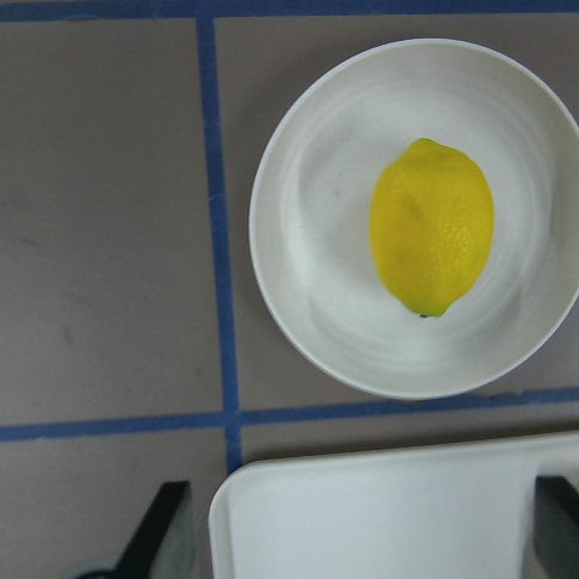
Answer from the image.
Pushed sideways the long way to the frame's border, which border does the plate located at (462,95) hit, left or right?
left
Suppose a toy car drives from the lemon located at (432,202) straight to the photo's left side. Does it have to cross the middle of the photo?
yes
